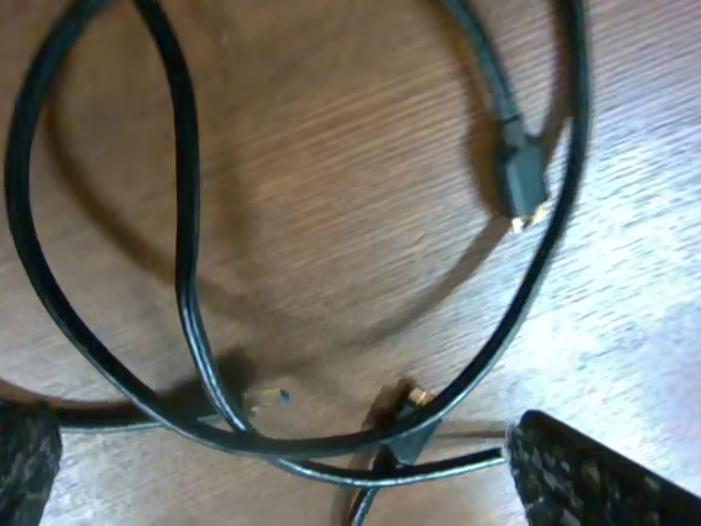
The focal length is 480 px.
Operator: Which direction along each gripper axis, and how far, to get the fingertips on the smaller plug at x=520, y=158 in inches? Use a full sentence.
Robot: To bring the fingertips to the smaller plug at x=520, y=158, the gripper must move 2.9in right, 1.4in up and 3.2in forward.
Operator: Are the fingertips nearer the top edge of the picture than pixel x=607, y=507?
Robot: Yes.
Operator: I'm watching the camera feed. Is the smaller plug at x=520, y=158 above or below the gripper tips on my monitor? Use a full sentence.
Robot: The smaller plug at x=520, y=158 appears above the gripper tips in the picture.
